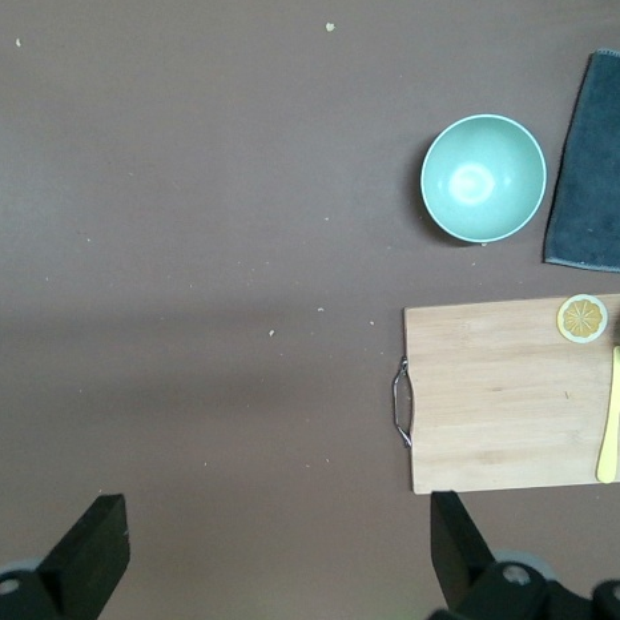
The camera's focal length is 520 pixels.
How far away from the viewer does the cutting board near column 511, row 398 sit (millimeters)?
621 millimeters
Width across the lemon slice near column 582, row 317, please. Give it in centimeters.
5.8 centimeters
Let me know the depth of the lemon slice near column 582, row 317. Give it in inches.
23.7 inches
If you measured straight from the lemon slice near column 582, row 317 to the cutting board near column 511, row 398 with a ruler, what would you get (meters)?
0.126 meters
